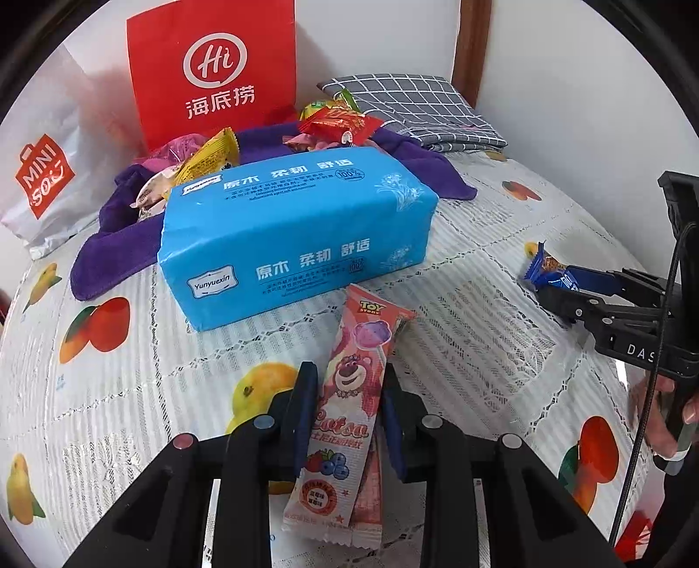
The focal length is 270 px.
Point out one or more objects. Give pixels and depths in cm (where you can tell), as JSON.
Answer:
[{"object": "blue tissue pack", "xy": [297, 231], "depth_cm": 12.4}, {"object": "white Miniso bag", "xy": [46, 174]}, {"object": "red paper bag", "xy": [212, 70]}, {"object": "pink Lotso snack stick", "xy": [349, 393], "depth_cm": 10.7}]

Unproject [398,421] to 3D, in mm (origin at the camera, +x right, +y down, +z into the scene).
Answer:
(17, 38, 79)

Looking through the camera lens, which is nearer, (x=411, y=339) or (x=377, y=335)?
(x=377, y=335)

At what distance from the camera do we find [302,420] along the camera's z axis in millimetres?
81

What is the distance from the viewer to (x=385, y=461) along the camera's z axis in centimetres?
10.0

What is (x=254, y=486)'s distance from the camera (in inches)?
1.99

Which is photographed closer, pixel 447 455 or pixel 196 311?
pixel 447 455

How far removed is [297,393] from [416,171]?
21.8 centimetres

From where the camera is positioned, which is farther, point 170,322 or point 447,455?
point 170,322

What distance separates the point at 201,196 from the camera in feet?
0.411

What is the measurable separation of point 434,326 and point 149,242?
21.3 centimetres

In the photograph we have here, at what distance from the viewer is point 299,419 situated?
0.079m

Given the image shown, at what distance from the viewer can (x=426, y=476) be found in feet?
0.211

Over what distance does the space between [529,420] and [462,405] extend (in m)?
0.042

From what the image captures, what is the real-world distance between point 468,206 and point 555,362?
17.9 centimetres

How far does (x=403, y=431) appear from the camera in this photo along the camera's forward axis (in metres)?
0.074

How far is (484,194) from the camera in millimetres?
265

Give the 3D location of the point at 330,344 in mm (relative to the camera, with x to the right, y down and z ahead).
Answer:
(-7, 22, 140)
